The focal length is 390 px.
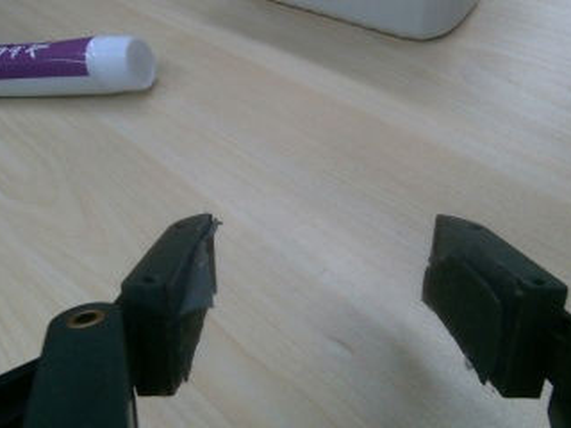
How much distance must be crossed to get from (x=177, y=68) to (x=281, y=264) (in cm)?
14.3

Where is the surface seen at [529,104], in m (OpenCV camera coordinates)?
(0.112, -0.051, 0.177)

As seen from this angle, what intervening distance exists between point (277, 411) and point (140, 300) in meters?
0.079

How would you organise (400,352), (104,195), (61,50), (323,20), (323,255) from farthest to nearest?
(323,20) > (61,50) > (104,195) > (323,255) > (400,352)

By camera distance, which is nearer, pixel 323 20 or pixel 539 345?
pixel 539 345

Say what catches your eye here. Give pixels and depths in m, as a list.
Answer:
- tube [43, 65]: 0.213 m

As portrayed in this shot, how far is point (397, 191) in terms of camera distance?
0.162m

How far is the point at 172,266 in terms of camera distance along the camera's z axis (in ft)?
0.241

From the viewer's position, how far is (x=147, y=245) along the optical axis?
166mm

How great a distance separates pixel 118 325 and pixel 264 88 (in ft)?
0.552

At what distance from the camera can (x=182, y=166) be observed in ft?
0.611

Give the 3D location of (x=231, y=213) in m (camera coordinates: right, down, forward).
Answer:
(-0.024, 0.000, 0.168)

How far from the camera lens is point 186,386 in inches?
5.25

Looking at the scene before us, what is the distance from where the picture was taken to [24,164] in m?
0.203

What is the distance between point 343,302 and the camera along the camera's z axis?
141 mm

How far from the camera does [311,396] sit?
0.126 m

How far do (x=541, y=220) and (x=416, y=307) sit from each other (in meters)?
0.061

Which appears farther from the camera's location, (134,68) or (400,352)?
(134,68)
